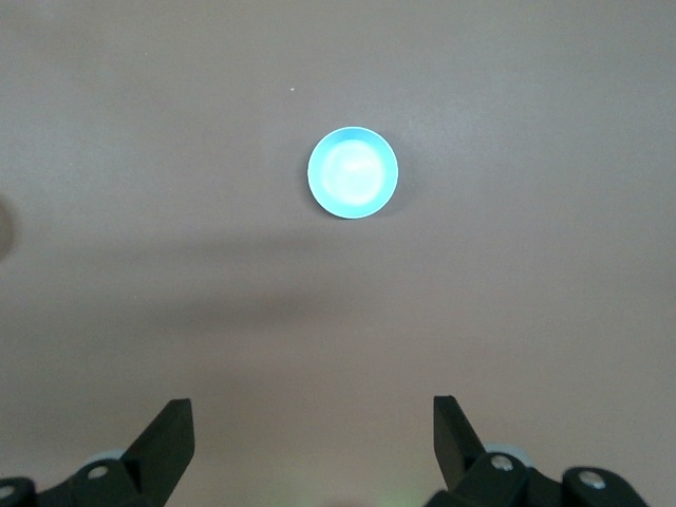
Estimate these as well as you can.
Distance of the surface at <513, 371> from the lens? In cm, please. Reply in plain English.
63.4 centimeters or so.
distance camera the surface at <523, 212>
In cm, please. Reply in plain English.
It's about 58.9 centimeters away.
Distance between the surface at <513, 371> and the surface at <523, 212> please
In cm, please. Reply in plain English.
~24.6 centimeters
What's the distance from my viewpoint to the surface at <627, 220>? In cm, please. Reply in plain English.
About 58.5 centimeters from the camera.
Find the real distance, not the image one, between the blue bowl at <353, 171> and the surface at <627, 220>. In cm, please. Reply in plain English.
Straight line: 40.3 centimeters.
